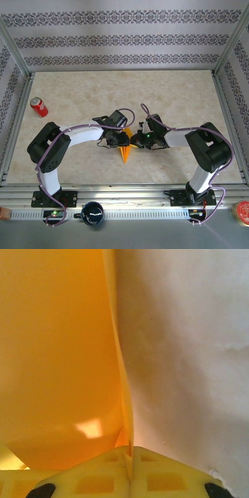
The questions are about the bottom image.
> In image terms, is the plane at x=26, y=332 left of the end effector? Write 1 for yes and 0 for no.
1
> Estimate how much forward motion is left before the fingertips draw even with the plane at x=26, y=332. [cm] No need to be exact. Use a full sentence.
Measured along the approach axis, the fingertips are short of the plane at x=26, y=332 by 1 centimetre.
